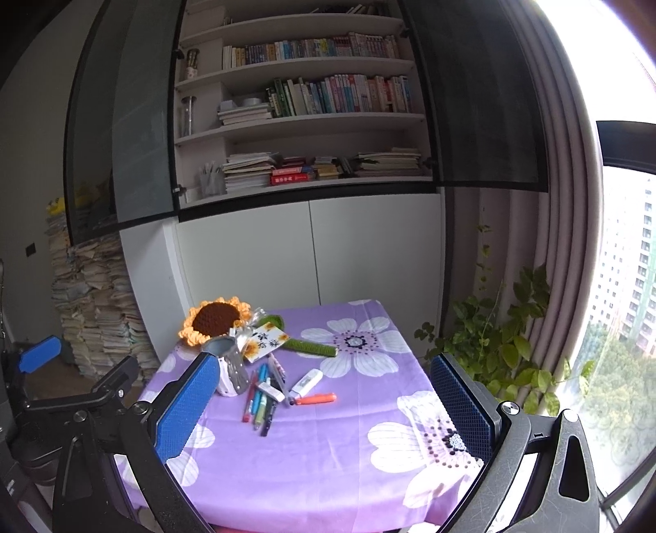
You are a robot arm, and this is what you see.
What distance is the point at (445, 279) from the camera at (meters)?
1.023
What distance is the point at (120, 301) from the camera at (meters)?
0.912
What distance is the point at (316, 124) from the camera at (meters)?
0.886
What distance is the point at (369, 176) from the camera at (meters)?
0.966
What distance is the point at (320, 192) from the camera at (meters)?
0.879
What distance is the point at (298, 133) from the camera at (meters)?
1.013
